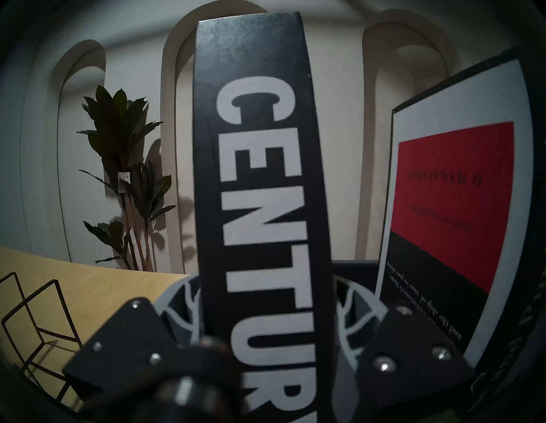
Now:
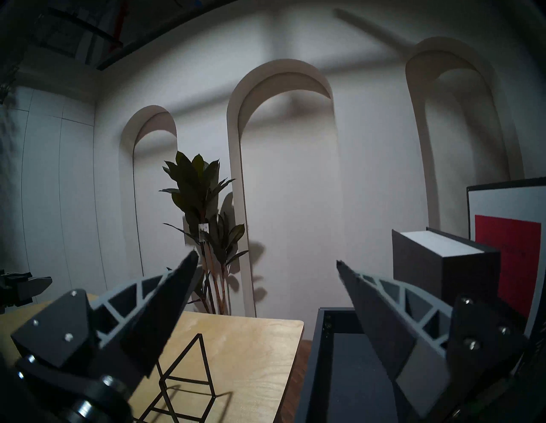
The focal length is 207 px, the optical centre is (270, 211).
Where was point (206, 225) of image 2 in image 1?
[127, 174]
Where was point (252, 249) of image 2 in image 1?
[182, 205]
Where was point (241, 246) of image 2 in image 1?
[169, 201]
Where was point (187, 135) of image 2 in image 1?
[117, 71]
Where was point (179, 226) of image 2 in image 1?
[98, 175]
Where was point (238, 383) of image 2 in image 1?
hidden
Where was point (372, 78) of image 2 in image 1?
[327, 35]
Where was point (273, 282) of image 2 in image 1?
hidden
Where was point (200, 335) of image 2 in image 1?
[55, 280]
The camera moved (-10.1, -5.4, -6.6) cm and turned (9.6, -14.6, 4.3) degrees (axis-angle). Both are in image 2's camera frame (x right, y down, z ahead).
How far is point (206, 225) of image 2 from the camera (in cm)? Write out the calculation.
In image 1: (127, 174)
Lens distortion: too large to triangulate
Estimated depth ≈ 146.7 cm
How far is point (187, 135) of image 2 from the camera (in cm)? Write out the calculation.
In image 1: (117, 71)
Lens distortion: too large to triangulate
Estimated depth ≈ 167.6 cm
